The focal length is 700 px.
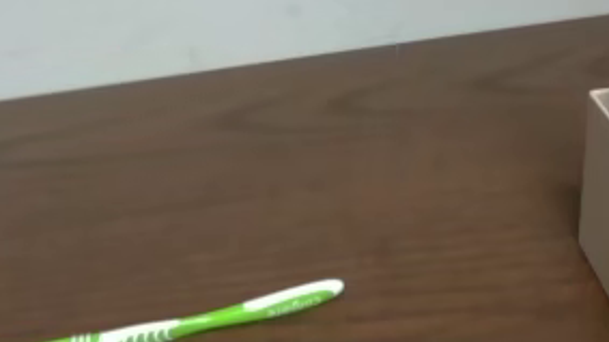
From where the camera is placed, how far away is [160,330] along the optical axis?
1.141ft

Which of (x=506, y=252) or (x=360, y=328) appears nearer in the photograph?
(x=360, y=328)

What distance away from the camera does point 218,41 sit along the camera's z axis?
1.998ft

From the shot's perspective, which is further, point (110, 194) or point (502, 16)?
point (502, 16)

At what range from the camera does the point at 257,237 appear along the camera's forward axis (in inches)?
16.11

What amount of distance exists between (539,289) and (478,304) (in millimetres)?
32

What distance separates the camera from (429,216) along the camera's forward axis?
0.401 metres

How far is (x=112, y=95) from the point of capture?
0.602 metres

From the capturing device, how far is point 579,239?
35.6 centimetres

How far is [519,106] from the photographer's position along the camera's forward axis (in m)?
0.494

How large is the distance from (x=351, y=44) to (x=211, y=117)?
0.488 ft

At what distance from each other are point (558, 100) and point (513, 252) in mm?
177

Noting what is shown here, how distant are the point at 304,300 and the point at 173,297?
73 millimetres

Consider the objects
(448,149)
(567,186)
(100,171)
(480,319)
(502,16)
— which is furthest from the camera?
(502,16)

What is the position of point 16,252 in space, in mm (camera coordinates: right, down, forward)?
(-165, 48, 434)

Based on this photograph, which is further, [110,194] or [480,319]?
[110,194]

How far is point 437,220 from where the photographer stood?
0.396 metres

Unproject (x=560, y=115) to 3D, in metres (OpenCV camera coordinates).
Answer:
(0.181, -0.039, 0.473)

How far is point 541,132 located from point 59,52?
1.303 feet

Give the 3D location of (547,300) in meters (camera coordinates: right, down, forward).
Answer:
(0.119, 0.063, 0.330)

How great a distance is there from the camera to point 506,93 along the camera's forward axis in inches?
20.16

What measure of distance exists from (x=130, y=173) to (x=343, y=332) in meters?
0.220

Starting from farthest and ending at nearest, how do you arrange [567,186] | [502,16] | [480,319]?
1. [502,16]
2. [567,186]
3. [480,319]
